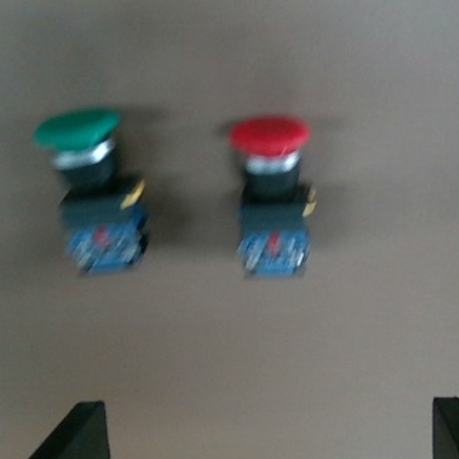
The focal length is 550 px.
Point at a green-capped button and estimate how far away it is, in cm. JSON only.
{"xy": [77, 130], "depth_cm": 25.8}
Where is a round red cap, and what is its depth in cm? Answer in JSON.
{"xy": [267, 134], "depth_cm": 26.8}
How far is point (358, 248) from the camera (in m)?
0.319
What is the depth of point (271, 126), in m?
0.278
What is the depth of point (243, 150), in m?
0.292
